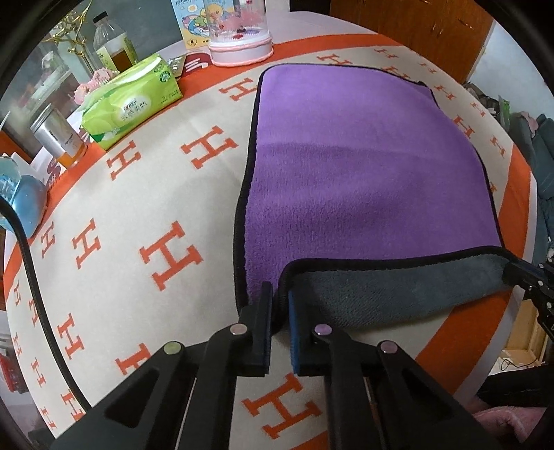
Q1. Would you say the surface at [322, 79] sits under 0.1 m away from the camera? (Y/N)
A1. N

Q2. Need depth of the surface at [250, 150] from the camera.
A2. Along the camera's viewing axis, the surface at [250, 150] is 0.183 m out.

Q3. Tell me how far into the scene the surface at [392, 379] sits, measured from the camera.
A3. The photo places the surface at [392, 379] at a depth of 0.049 m.

